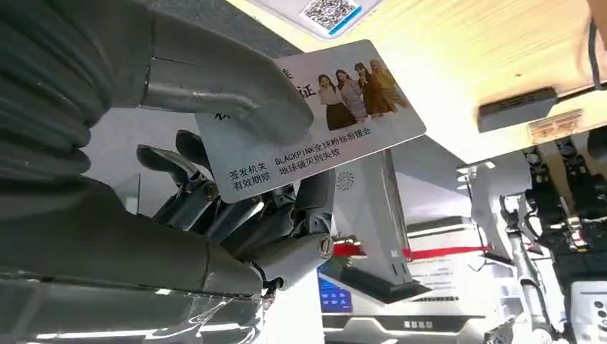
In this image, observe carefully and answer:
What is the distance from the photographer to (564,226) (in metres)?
1.588

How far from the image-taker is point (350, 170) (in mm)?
1426

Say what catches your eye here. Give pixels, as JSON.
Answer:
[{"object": "grey slab", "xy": [517, 107]}, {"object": "white photo card", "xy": [325, 115]}]

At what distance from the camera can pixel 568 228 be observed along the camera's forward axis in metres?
1.578

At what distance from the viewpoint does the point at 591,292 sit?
1422 millimetres
